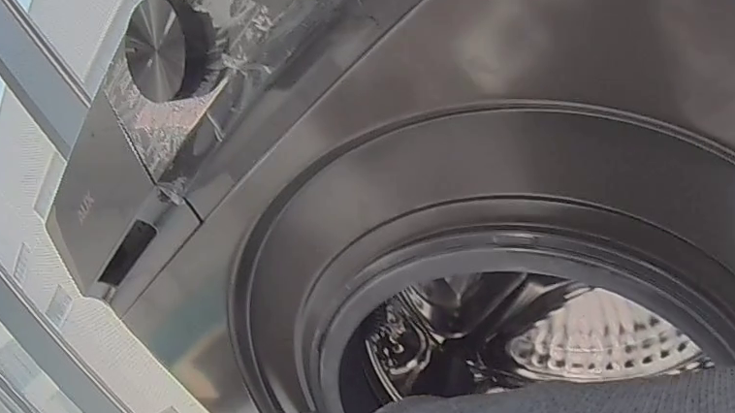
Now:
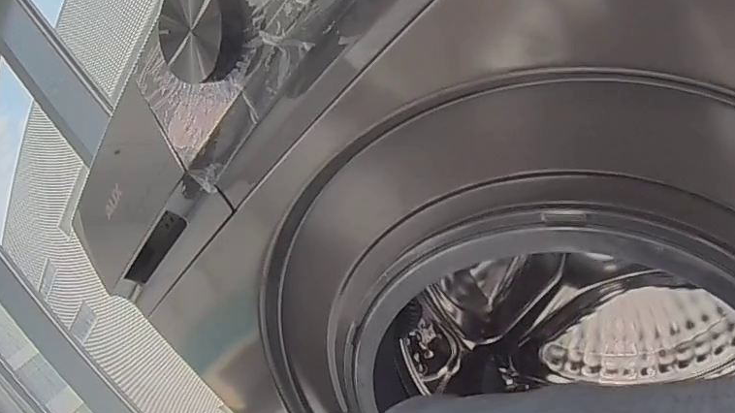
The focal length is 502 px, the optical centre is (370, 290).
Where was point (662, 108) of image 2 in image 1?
[609, 140]
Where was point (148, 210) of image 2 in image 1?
[120, 219]
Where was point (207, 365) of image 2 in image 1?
[177, 358]
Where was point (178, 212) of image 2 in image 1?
[149, 221]
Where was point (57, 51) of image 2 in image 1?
[30, 37]
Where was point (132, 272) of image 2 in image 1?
[105, 276]
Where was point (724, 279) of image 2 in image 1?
[669, 301]
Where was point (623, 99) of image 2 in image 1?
[572, 131]
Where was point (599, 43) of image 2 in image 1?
[549, 77]
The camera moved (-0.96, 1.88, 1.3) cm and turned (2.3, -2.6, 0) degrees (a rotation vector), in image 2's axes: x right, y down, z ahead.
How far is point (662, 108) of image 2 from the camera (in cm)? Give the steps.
In image 1: (609, 140)
Lens distortion: too large to triangulate
Depth by eye ≈ 18.4 cm
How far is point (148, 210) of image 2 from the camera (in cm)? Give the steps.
In image 1: (120, 219)
Lens distortion: too large to triangulate
Depth by eye ≈ 34.9 cm
